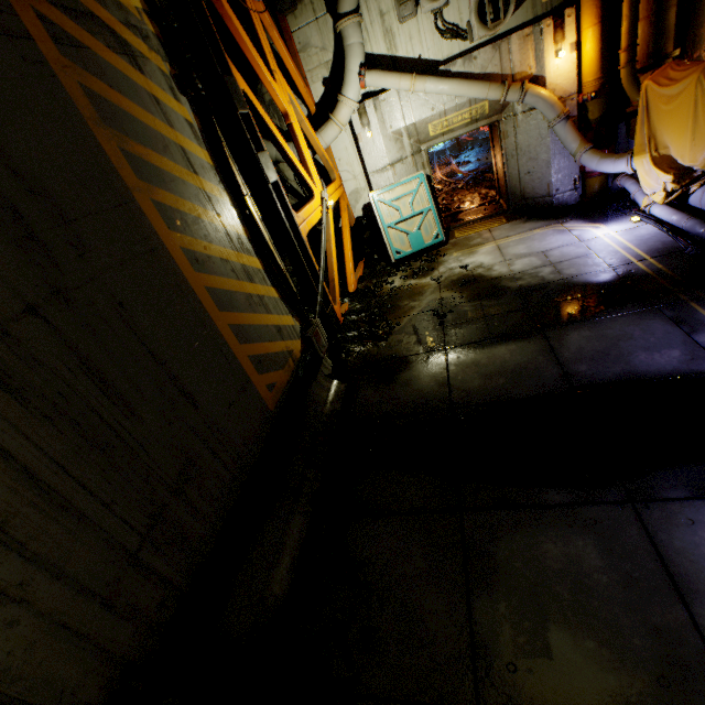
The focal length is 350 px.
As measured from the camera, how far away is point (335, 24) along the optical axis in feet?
26.2

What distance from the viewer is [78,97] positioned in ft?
9.59

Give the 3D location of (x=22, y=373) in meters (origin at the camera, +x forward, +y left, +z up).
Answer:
(2.19, 2.05, -0.13)

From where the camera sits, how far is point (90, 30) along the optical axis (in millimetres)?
3164

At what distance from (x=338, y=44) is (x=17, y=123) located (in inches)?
347

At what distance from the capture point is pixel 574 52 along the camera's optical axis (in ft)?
25.3

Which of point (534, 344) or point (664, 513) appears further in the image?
point (534, 344)

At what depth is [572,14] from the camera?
7.41m

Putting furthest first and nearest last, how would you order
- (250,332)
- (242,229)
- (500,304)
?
(500,304), (242,229), (250,332)

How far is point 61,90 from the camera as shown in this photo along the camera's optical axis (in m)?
2.79

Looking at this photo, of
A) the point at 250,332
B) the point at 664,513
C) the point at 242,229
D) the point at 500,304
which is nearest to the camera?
the point at 664,513

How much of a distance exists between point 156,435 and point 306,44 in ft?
33.2

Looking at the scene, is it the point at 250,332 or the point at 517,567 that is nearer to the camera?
the point at 517,567

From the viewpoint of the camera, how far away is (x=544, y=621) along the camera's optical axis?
8.89ft

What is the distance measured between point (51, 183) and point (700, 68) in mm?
9122

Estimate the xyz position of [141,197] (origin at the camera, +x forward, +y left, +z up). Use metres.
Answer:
(3.32, 1.99, 1.46)

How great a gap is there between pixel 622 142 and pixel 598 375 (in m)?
7.93

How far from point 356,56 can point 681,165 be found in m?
7.10

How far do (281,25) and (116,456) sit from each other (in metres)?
10.4

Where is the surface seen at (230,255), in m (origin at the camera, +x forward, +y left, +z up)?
(4.46, 1.54, 1.23)

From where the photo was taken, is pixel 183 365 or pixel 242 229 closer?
pixel 183 365

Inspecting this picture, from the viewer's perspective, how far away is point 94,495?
2432 millimetres

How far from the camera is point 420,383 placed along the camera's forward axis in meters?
5.54
